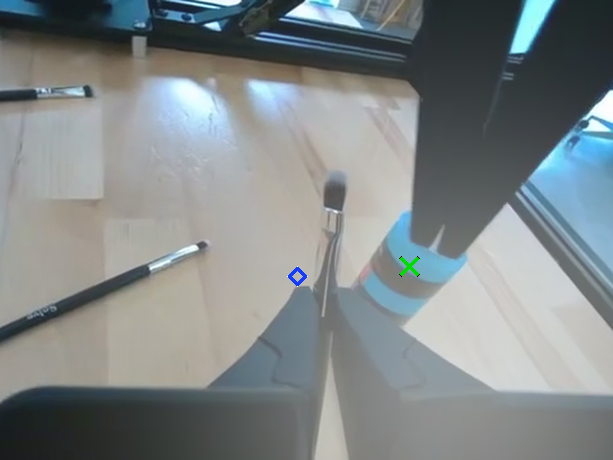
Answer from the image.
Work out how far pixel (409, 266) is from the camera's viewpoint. ~17.7cm
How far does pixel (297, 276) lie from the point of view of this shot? ~24.1cm
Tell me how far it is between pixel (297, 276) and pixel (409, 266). ~8.1cm
